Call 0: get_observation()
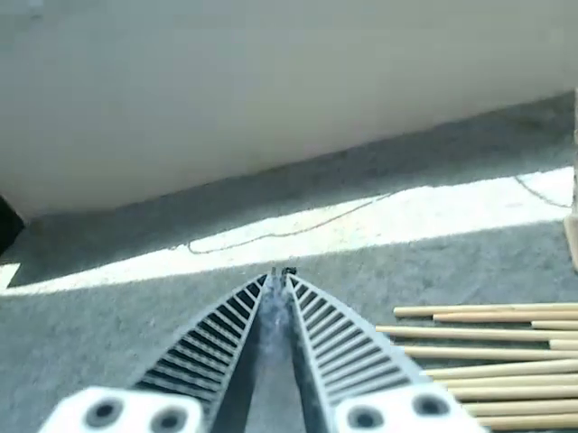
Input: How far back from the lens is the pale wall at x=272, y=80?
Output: The pale wall at x=272, y=80 has a depth from the camera of 17.2 inches.
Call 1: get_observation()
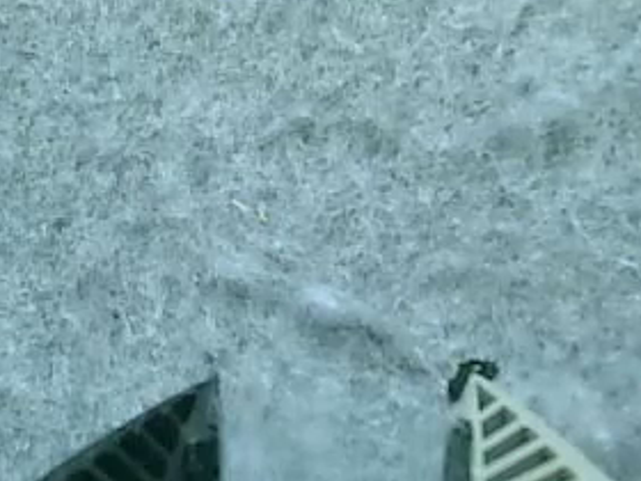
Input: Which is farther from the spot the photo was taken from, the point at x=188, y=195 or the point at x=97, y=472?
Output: Between the point at x=188, y=195 and the point at x=97, y=472, the greater distance from the camera belongs to the point at x=188, y=195.
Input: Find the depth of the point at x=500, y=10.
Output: In camera coordinates, the point at x=500, y=10 has a depth of 6.3 inches.
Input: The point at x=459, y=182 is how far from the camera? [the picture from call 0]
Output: The point at x=459, y=182 appears at a camera distance of 14.2 inches.
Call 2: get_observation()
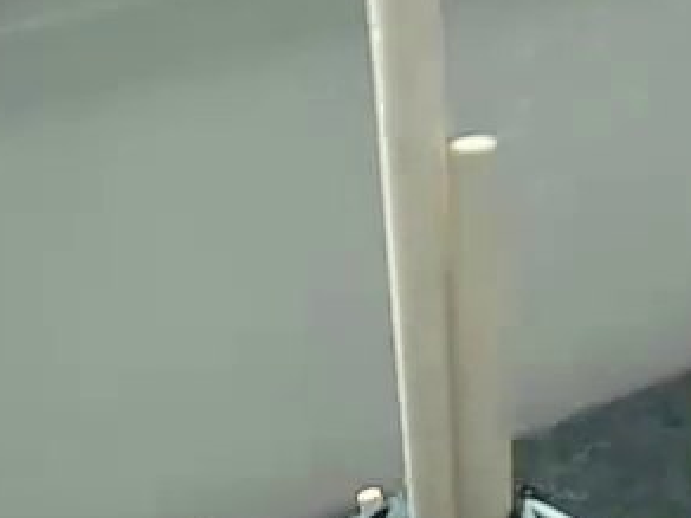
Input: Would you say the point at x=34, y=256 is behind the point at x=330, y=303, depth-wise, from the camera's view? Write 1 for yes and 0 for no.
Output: 0
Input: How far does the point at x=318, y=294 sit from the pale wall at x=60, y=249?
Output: A straight line from the pale wall at x=60, y=249 to the point at x=318, y=294 would be 3.7 inches long.
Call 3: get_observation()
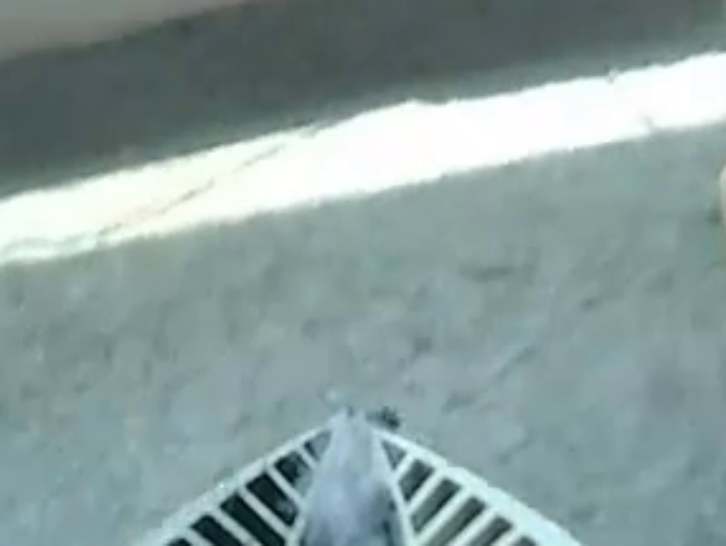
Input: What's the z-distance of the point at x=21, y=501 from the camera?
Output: The camera is separated from the point at x=21, y=501 by 13.0 inches.
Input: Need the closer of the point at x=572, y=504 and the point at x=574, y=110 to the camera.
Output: Weighing the point at x=572, y=504 against the point at x=574, y=110 for camera distance, the nearer is the point at x=572, y=504.
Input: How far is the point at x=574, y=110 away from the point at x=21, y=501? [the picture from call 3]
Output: The distance separating the point at x=574, y=110 and the point at x=21, y=501 is roughly 8.9 inches.
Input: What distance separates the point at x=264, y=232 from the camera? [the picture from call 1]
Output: In camera coordinates, the point at x=264, y=232 has a depth of 6.4 inches.
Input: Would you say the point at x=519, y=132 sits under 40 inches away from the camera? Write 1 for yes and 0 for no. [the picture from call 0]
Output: 1
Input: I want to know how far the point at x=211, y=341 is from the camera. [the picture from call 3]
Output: The point at x=211, y=341 appears at a camera distance of 14.2 inches.
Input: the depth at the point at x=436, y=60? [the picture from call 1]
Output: The point at x=436, y=60 lies at roughly 6.4 inches from the camera.
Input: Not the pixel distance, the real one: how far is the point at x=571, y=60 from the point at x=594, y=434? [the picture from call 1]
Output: The distance of the point at x=571, y=60 from the point at x=594, y=434 is about 2.1 inches.
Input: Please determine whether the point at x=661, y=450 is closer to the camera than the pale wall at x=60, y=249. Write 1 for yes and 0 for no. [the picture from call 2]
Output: 0
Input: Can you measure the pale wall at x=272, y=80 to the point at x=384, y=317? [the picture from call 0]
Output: The actual distance between the pale wall at x=272, y=80 and the point at x=384, y=317 is close to 11.1 inches.
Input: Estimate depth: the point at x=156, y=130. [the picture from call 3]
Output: The scene depth at the point at x=156, y=130 is 17.8 inches.
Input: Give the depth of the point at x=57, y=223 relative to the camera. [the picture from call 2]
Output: Measured from the camera, the point at x=57, y=223 is 13.7 inches away.
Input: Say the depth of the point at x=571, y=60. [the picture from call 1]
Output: The point at x=571, y=60 has a depth from the camera of 6.1 inches.
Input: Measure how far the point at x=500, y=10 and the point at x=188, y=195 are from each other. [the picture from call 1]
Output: From the point at x=500, y=10 to the point at x=188, y=195 it is 2.3 inches.
